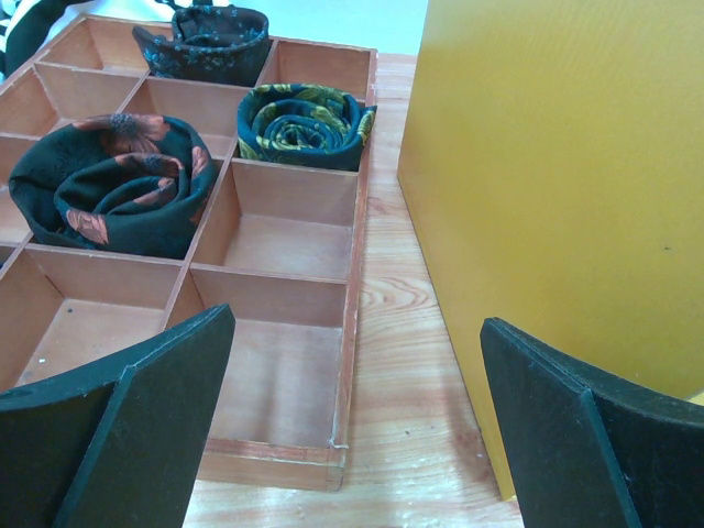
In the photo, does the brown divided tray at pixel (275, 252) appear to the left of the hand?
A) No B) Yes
B)
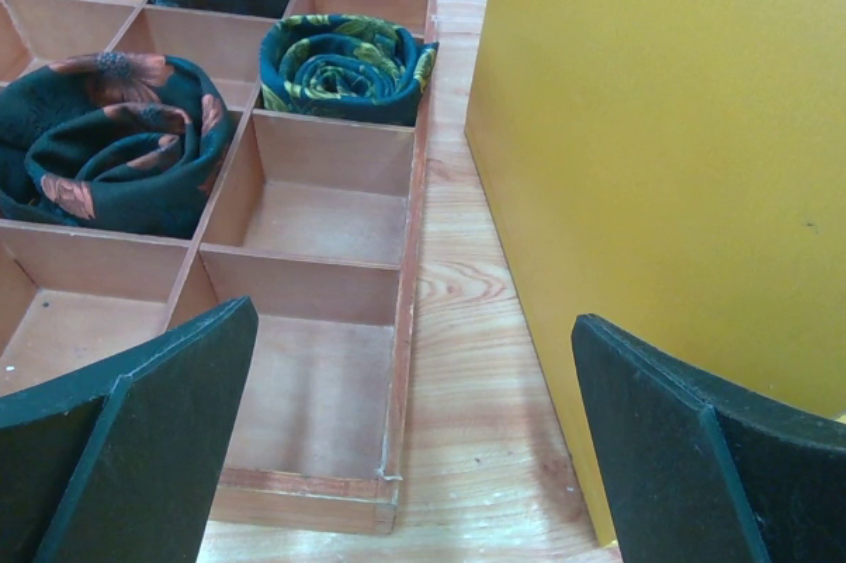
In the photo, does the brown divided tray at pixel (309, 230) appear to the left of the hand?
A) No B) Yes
B)
